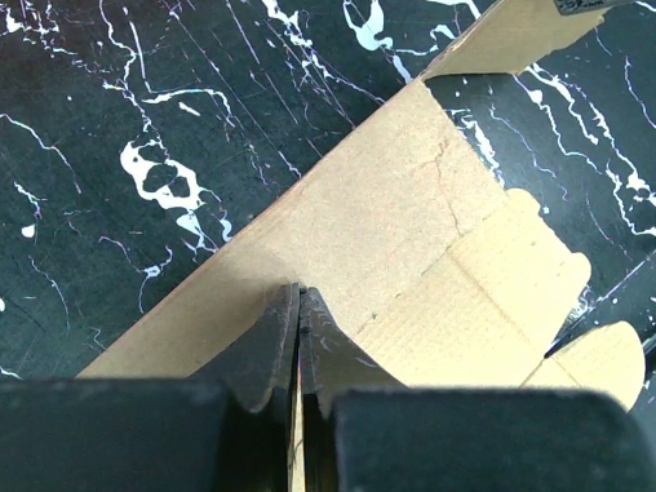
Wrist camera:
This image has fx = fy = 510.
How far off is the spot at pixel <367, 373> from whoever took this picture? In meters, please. about 0.084 meters
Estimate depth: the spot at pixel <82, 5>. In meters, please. about 0.229 meters
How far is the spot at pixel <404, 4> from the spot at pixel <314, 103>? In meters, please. about 0.072 meters
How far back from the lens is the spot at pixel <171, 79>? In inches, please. about 9.2 inches
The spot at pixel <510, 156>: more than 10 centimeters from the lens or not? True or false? true
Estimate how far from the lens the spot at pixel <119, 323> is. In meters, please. about 0.221 meters
